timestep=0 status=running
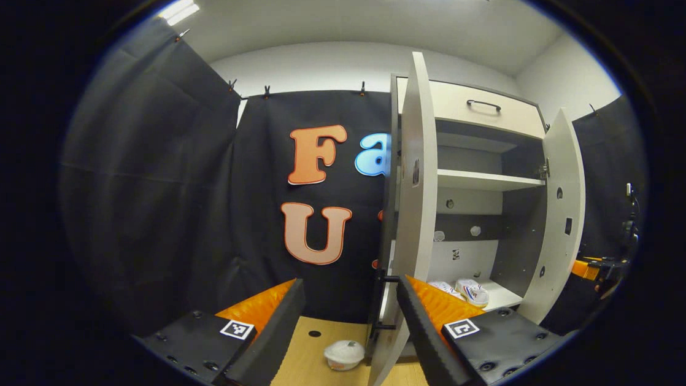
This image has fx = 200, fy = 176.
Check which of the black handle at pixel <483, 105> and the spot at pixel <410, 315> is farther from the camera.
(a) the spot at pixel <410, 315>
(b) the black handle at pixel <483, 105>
(b)
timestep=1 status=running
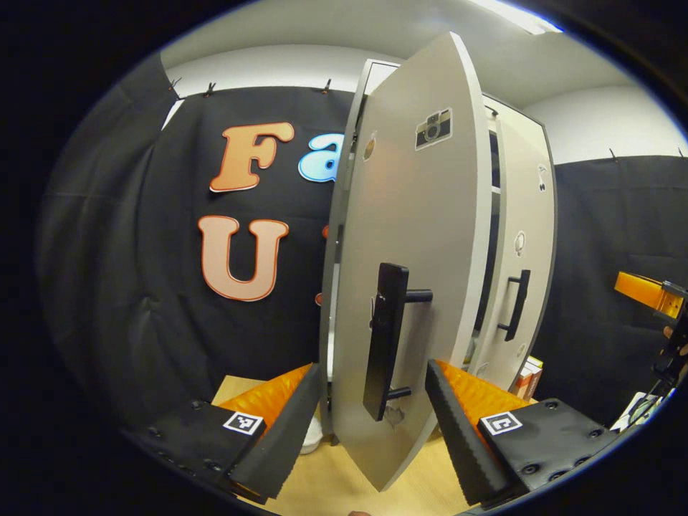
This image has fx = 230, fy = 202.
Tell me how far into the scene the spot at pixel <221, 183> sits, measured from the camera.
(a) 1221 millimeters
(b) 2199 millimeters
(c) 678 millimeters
(c)
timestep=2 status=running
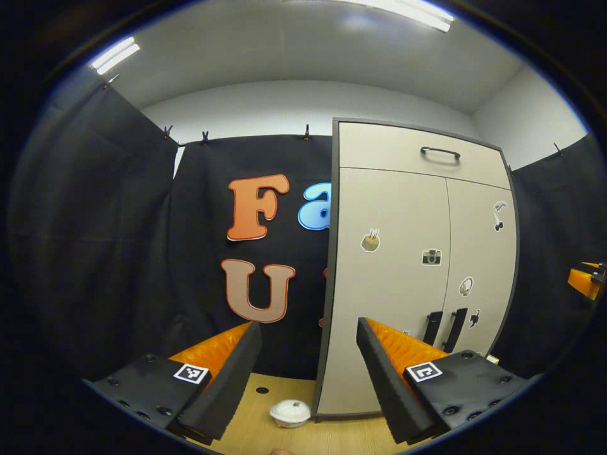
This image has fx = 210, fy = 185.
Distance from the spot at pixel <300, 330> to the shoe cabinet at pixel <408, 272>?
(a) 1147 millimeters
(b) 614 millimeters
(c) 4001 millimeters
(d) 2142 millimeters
(b)
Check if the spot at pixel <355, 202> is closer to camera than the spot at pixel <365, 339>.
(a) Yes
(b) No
(b)
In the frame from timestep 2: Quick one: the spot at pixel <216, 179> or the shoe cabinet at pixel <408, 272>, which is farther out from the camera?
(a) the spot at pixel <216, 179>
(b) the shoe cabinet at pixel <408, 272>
(a)
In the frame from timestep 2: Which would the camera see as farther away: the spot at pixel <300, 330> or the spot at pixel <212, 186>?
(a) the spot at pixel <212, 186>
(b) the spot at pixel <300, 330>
(a)
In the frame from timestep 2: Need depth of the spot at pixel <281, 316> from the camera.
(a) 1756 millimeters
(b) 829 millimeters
(b)
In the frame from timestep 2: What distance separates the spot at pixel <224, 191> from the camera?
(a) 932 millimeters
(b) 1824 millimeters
(a)
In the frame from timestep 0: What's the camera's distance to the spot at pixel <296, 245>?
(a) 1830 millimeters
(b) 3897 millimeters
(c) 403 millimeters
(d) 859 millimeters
(d)
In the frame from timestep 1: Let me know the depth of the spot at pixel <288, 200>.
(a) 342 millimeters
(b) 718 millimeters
(b)
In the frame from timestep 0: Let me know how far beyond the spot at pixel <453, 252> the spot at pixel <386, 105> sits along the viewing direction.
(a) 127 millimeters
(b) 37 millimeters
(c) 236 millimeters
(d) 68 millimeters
(c)
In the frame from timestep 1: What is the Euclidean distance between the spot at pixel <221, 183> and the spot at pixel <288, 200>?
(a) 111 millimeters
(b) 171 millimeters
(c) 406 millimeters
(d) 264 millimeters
(d)
